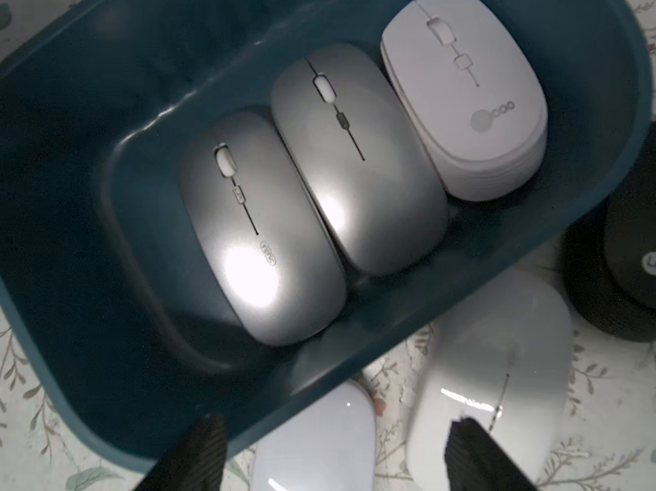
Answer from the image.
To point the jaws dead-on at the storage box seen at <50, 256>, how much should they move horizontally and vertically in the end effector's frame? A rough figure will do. left: 129mm and up: 3mm
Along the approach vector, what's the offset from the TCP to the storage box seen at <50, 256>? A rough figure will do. about 78mm
